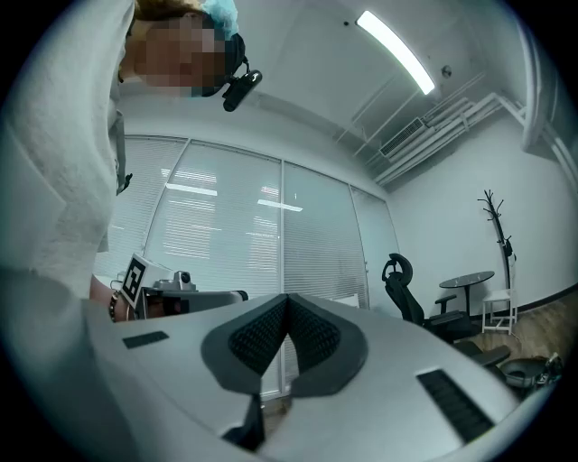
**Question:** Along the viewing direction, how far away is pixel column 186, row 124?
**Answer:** Close to 1.3 meters.

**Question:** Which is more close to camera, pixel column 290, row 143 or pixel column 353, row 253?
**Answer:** It looks like pixel column 353, row 253 is nearer.

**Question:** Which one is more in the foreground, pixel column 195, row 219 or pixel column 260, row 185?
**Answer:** Pixel column 195, row 219, it seems.

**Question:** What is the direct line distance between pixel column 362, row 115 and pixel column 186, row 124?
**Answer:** Estimated: 2.8 meters.

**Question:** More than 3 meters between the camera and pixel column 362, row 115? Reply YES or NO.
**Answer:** NO

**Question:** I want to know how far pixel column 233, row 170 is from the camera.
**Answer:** 1.4 meters or so.

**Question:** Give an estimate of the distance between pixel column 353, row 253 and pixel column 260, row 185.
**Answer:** roughly 1.4 meters

